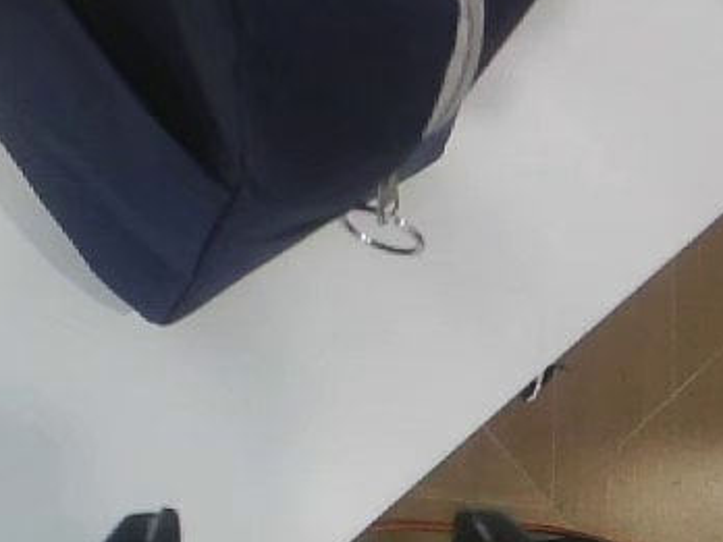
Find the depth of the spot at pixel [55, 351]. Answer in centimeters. 36.5 cm or so.
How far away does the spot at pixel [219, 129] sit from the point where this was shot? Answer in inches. The depth is 9.1 in.
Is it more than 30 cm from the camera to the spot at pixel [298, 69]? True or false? False.
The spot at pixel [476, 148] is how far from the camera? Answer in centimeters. Looks like 41.6 cm.
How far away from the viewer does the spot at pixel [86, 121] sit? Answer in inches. I'd estimate 11.0 in.
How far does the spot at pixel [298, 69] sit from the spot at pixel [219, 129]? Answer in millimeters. They're about 27 mm apart.
